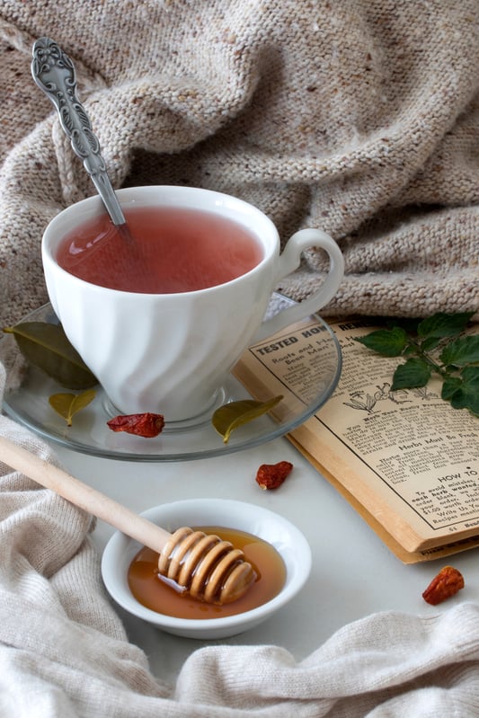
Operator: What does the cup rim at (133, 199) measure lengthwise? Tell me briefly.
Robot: About 3.9 in, I think.
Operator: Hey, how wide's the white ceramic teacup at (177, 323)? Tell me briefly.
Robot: Around 4.5 in across.
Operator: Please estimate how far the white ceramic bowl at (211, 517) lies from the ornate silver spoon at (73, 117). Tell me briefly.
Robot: I'd say 7.5 in.
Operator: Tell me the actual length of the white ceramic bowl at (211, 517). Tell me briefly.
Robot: Probably 3.0 in.
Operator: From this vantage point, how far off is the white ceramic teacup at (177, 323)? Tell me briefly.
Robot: It's roughly 21.0 in from the lens.
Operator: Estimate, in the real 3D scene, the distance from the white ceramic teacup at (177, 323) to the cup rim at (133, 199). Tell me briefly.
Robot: That's roughly 3.3 in.
